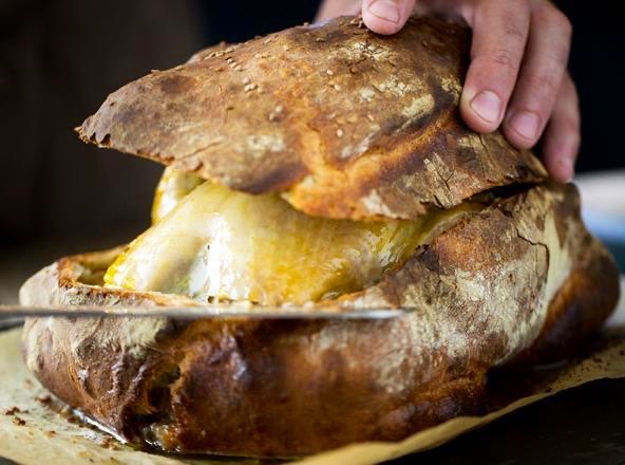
I'd like the distance from the camera to the crusty bread top.
Answer:
53.6 centimeters
I'd like the distance from the camera to the bread crust located at <333, 359>.
Answer:
51.5 centimeters
